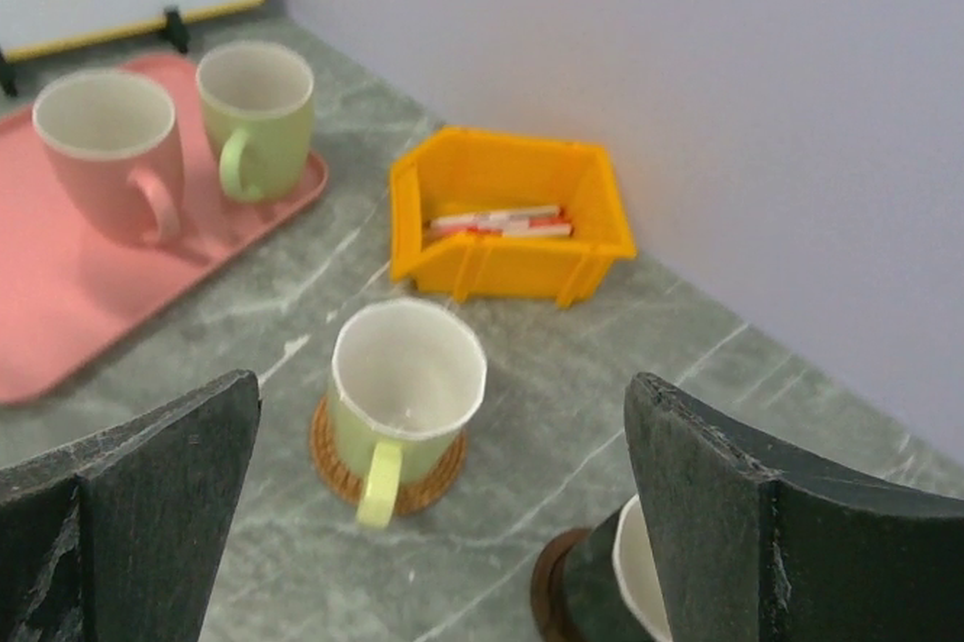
Input: In comparison with the woven coaster near (339, 483), is the pale pink cup near (106, 110) positioned left or right in the photo?
Output: left
Input: Is the pale green cup near (255, 77) broader than 200 mm?
Output: no
Input: Moving the pale green cup near (255, 77) horizontally to reach the pale pink cup near (106, 110): right or left?
Output: left
Input: Which direction on screen, down or up, brings the pale pink cup near (106, 110) to the pink tray near (54, 294)?
Output: down
Input: Moving the pale green cup near (255, 77) horizontally to reach the pink tray near (54, 294): right or left?
Output: left
